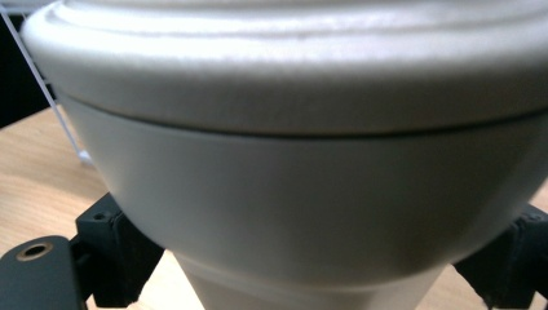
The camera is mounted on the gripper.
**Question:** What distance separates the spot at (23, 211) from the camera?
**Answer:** about 0.320 metres

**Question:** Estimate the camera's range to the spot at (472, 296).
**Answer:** about 0.216 metres

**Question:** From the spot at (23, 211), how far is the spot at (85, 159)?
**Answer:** about 0.089 metres

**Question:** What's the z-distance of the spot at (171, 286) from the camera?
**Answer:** about 0.235 metres

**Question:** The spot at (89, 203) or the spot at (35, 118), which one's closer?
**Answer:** the spot at (89, 203)

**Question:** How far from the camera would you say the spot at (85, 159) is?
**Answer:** about 0.379 metres

